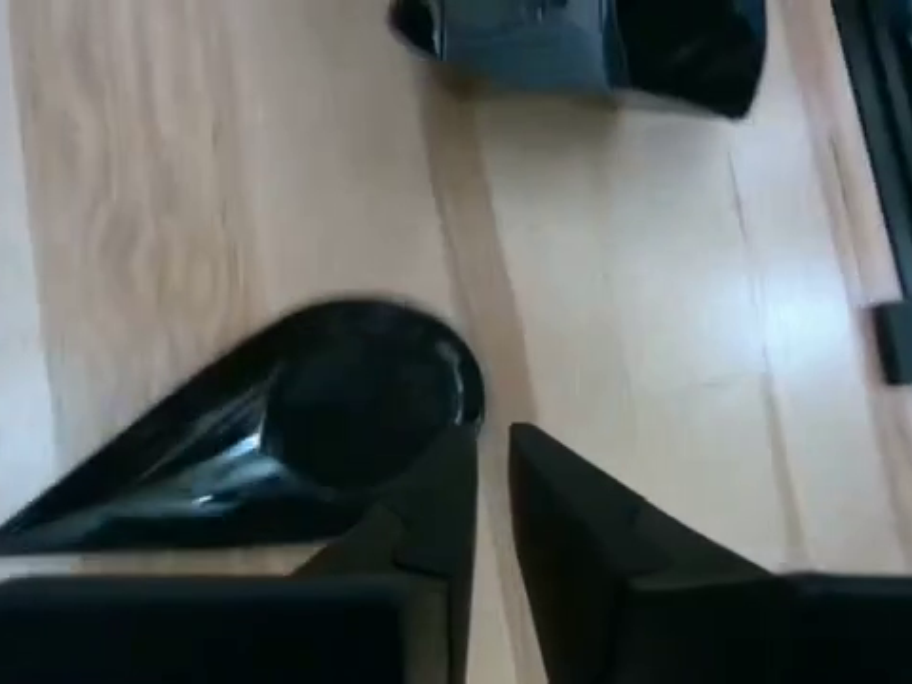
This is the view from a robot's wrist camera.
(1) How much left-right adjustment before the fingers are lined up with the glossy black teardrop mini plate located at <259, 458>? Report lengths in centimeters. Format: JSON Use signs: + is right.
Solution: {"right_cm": -4.9}
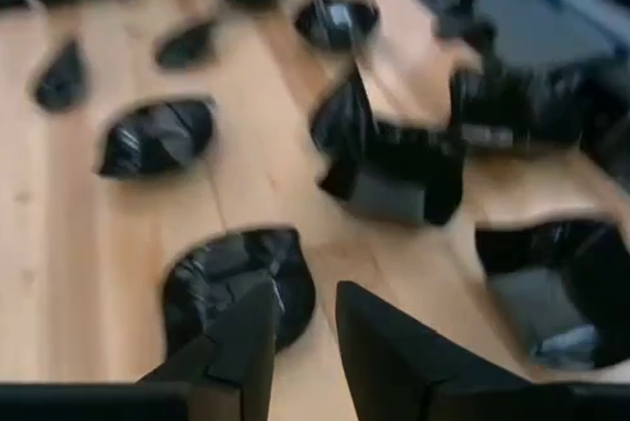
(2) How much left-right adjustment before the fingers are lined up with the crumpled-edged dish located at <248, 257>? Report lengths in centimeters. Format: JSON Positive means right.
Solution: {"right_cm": -2.3}
